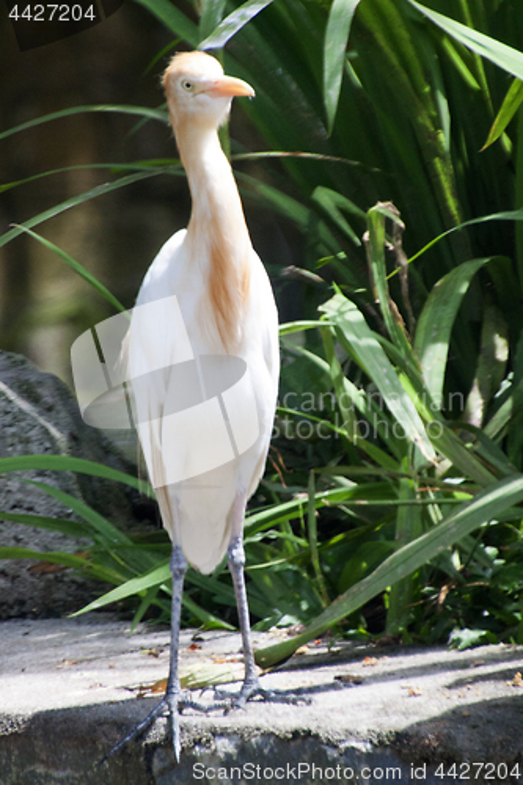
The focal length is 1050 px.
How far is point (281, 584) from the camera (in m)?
0.861
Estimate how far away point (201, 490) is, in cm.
75.7
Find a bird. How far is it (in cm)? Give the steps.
Position in the image: (206, 365)
Opposite edges: (175, 748), (206, 57)
Span in the image = √((206 − 175)² + (748 − 57)²) = 692 px
Real span ≈ 48.0 cm
Depth = focal length × real span / span in the image = 1050 × 48.0 / 692 = 72.8 cm
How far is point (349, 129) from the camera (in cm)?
94.9
